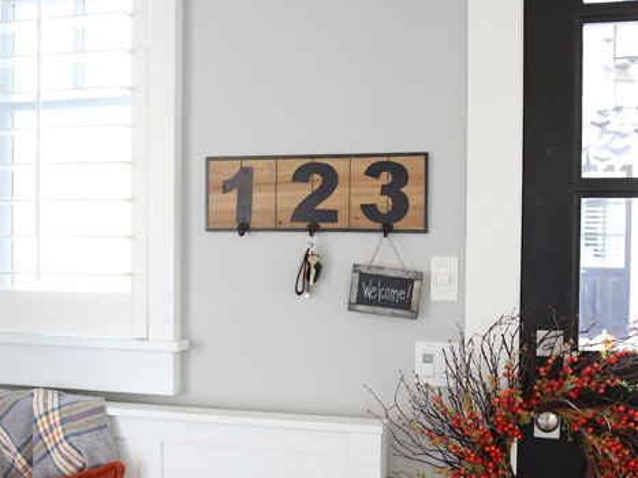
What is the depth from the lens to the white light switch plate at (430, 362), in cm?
228.7
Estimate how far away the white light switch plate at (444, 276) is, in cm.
227.5
